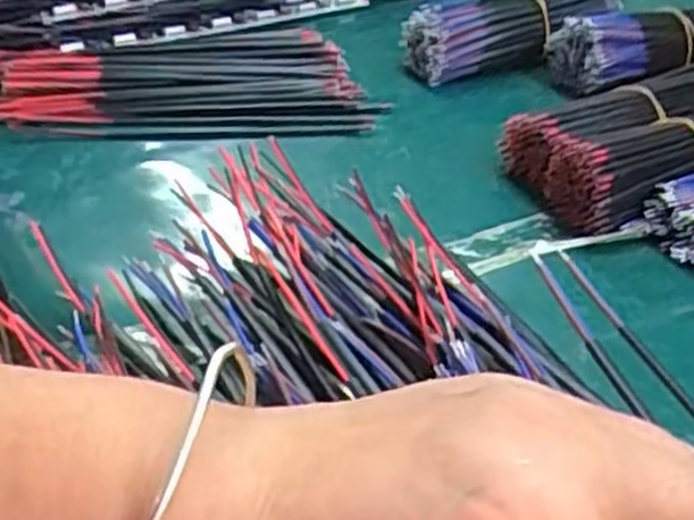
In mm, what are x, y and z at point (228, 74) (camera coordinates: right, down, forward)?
(-71, -112, 544)

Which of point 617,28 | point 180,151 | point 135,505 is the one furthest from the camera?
point 617,28

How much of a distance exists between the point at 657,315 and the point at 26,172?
0.313 meters

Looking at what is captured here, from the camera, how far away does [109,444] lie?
0.673 ft

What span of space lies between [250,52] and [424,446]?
16.15 inches

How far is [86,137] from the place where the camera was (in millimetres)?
503

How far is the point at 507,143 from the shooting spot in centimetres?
48.0

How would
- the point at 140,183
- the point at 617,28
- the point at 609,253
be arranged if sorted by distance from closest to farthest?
1. the point at 609,253
2. the point at 140,183
3. the point at 617,28

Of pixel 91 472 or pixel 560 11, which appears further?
pixel 560 11

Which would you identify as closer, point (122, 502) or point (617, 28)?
point (122, 502)

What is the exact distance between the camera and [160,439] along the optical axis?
204 millimetres

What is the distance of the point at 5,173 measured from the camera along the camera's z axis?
46.6 cm

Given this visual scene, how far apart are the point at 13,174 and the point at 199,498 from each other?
1.032 ft

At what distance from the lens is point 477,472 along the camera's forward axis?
17.9 centimetres

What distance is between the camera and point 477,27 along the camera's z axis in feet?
1.880

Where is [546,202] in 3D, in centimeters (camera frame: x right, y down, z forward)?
(9.7, -2.8, 43.4)

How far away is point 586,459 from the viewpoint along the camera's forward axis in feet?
0.620

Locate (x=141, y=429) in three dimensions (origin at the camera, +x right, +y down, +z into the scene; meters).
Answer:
(-0.046, 0.038, 0.206)

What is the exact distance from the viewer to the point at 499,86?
0.567m

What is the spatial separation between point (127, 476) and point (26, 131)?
35.1 centimetres

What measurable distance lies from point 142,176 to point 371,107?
147 millimetres

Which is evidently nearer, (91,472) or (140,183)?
(91,472)
